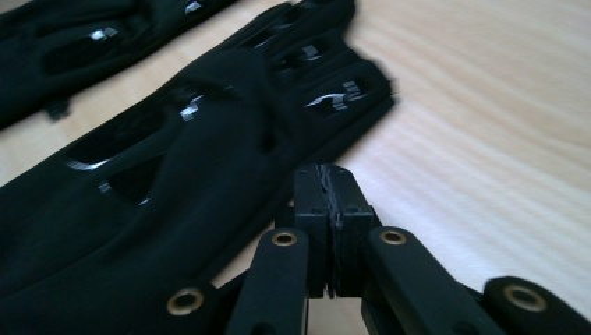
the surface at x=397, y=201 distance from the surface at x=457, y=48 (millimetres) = 99
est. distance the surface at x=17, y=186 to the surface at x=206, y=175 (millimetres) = 89
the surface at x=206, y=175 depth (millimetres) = 118
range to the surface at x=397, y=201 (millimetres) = 125
